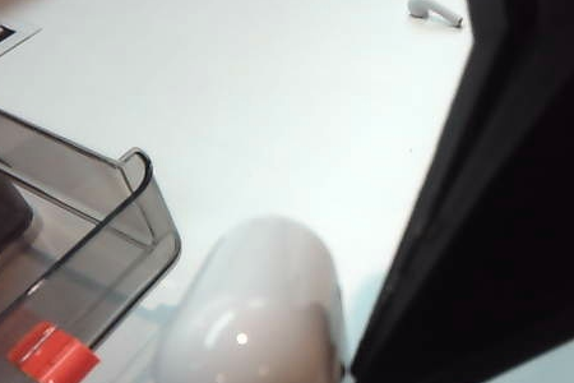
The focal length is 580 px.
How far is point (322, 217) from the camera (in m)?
0.298
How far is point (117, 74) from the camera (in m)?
0.395
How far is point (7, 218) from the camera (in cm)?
28.7
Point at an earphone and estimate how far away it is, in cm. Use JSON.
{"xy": [420, 5], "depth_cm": 41.0}
